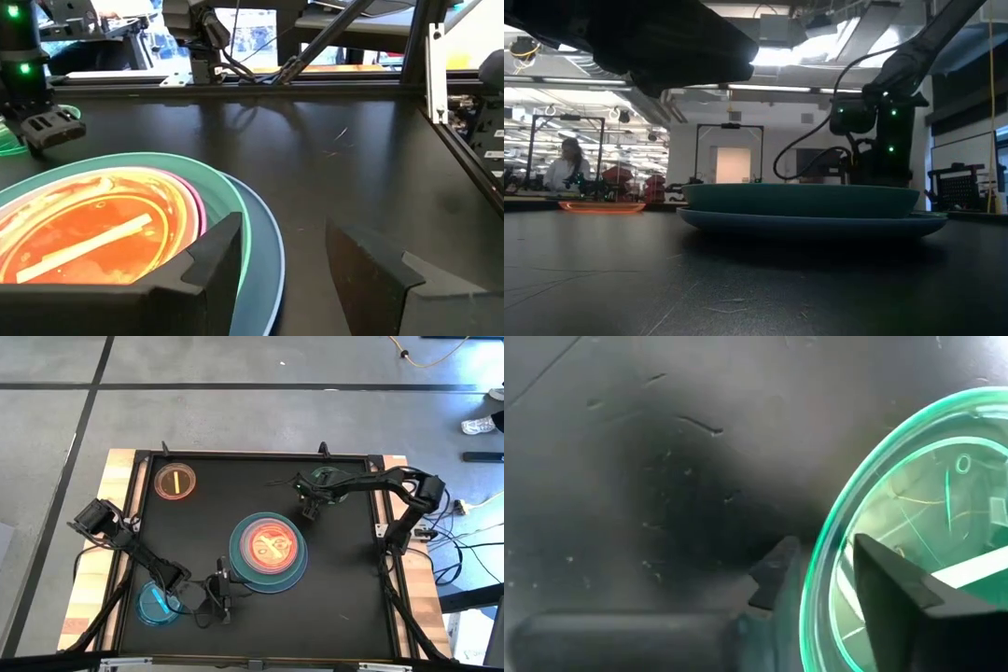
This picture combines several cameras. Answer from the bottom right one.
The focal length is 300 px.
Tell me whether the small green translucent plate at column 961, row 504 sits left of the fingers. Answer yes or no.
No.
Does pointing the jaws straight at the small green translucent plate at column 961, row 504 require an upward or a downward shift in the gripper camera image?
Up.
